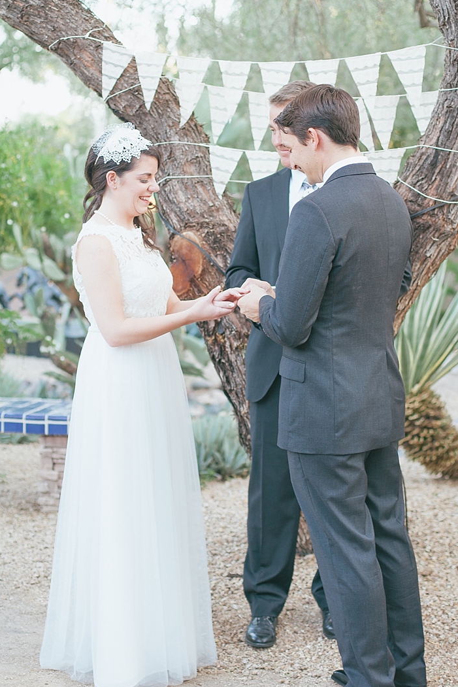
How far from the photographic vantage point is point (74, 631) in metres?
3.02

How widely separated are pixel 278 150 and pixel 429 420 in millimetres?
3183

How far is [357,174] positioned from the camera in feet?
8.09

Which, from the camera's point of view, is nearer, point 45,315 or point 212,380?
point 45,315

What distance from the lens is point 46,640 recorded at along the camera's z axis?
3077 millimetres

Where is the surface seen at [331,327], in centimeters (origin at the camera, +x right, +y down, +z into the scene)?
(30, -5, 248)

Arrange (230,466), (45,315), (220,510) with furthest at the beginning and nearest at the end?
1. (45,315)
2. (230,466)
3. (220,510)

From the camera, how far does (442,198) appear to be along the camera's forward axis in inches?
140

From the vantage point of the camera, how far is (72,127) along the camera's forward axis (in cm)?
1423

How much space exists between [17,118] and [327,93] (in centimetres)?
1319

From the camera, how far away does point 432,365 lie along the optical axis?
573cm

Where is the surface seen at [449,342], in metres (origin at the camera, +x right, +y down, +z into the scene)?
(1.52, -0.01, 5.80)

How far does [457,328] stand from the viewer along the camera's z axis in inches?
229

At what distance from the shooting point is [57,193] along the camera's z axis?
7336 mm

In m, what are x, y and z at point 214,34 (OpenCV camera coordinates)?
(-0.14, -2.95, 7.86)

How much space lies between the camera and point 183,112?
12.4 feet

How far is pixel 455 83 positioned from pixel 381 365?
1600 mm

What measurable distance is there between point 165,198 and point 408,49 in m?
1.28

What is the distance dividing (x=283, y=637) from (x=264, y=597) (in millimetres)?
194

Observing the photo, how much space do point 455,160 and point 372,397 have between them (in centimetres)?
147

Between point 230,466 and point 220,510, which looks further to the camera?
point 230,466

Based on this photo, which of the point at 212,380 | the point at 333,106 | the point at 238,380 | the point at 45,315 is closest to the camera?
the point at 333,106

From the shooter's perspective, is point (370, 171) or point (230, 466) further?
point (230, 466)
